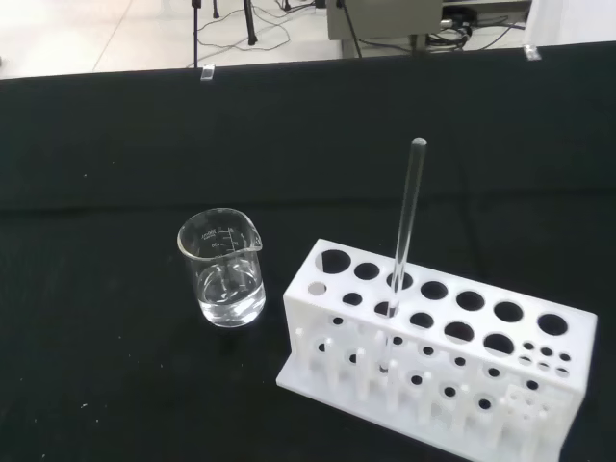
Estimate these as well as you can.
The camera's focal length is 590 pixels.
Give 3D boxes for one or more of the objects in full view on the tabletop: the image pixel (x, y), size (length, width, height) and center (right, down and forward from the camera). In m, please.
- glass beaker: [220, 246], [0.067, 0.067, 0.099], [-0.077, 0.037, 0.554] m

